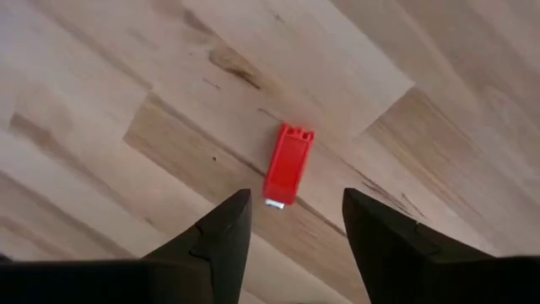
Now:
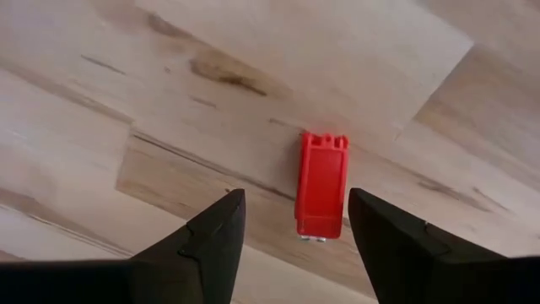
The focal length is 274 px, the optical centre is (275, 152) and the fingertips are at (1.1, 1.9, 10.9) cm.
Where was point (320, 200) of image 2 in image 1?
[283, 176]
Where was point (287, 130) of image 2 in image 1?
[270, 119]
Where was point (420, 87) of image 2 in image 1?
[372, 108]
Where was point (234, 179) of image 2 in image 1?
[221, 150]
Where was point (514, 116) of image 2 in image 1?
[437, 147]
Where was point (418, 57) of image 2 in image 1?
[373, 86]
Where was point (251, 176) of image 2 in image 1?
[233, 149]
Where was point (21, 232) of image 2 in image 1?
[32, 160]
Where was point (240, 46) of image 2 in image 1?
[248, 49]
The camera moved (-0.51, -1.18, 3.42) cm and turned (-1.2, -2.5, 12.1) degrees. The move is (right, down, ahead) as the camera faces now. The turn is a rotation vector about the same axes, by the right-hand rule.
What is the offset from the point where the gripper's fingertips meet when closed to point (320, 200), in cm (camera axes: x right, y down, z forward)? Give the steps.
Same point in image 1: (283, 176)
Lens distortion: small
Without the rotation = (283, 176) rotated by (1.2, 2.5, -12.1) degrees = (299, 167)
Parallax in y = 167 - 200 = -33 px
Pixels from centre = 167 - 152 = 15 px
Depth = (focal length · move down - pixels from centre · move ahead) / parallax = (274 · (-1.18) - 15 · 3.42) / (-33) = (-323.32 - 51.3) / (-33) = -374.62 / (-33) = 11.4 cm
Right of the camera = (x - centre x) · depth / focal length = (320 - 275) · 11.4 / 274 = 1.9 cm
Down from the camera = (y - centre y) · depth / focal length = (200 - 152) · 11.4 / 274 = 2.0 cm
From the fingertips = (right, down, depth) - fingertips = (1.9, 2.0, 11.4) - (1.1, 1.9, 10.9) = (0.8, 0.1, 0.5) cm
Between the fingers? yes
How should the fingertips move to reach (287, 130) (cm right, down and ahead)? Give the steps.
Same point in image 1: (270, 119)
Lens distortion: small
Without the rotation = (270, 119) rotated by (1.2, 2.5, -12.1) degrees = (274, 114)
Parallax in y = 114 - 130 = -16 px
Pixels from centre = 114 - 152 = -38 px
Depth = (focal length · move down - pixels from centre · move ahead) / parallax = (274 · (-1.18) - (-38) · 3.42) / (-16) = (-323.32 - (-129.96)) / (-16) = -193.36 / (-16) = 12.1 cm
Right of the camera = (x - centre x) · depth / focal length = (287 - 275) · 12.1 / 274 = 0.5 cm
Down from the camera = (y - centre y) · depth / focal length = (130 - 152) · 12.1 / 274 = -1.0 cm
From the fingertips = (right, down, depth) - fingertips = (0.5, -1.0, 12.1) - (1.1, 1.9, 10.9) = (-0.6, -2.9, 1.2) cm
Between the fingers? no
